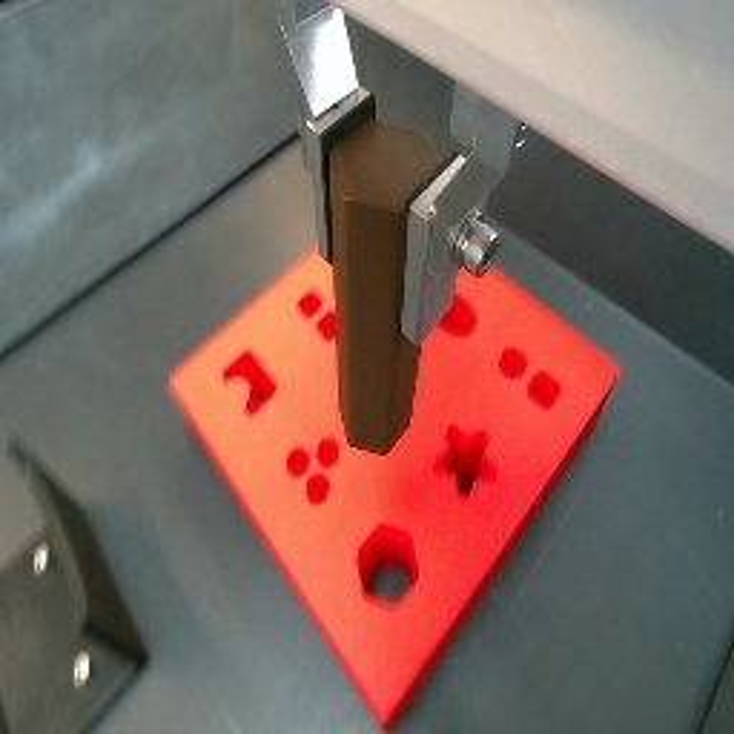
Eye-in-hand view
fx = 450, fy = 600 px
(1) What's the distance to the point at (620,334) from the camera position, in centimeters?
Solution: Approximately 37.9 centimeters.
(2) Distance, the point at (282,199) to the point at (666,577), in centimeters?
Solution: Just about 43.2 centimeters.
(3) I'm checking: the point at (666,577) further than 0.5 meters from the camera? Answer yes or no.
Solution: no
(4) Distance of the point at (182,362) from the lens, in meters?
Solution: Around 0.403 meters.
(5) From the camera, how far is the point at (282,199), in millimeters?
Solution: It's about 501 millimeters away.
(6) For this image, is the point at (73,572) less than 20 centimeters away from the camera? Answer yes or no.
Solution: no
